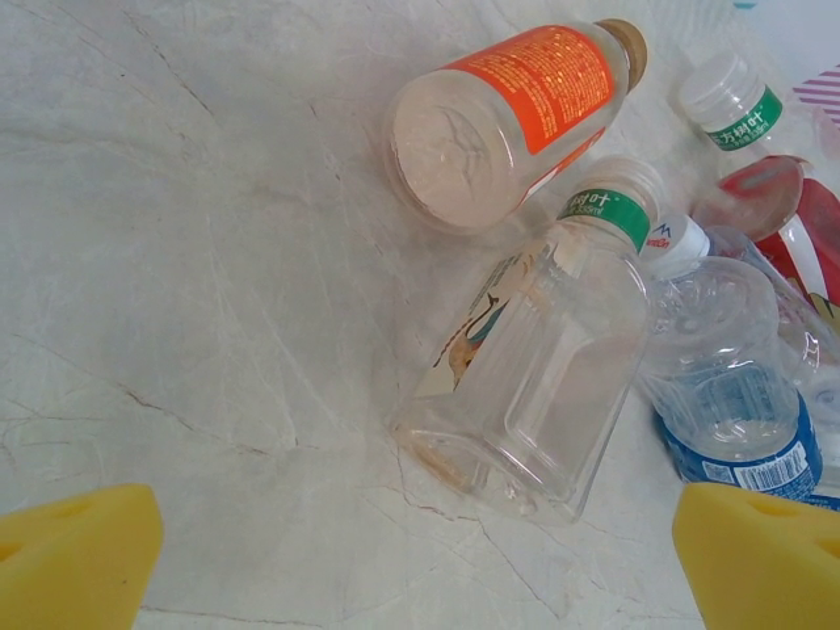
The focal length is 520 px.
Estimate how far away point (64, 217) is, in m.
0.151
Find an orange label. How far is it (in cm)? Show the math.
Pixel: (549, 71)
Edges: (508, 39), (571, 126)
Size in pixels = √((571 - 508)² + (126 - 39)²) = 107 px
True size ≈ 4.1 cm
Distance = focal length × true size / size in pixels = 520 × 4.1 / 107 = 19.9 cm
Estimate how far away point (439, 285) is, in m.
0.216
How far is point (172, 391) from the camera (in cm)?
15.8
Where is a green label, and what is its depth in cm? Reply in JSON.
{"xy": [763, 117], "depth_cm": 31.0}
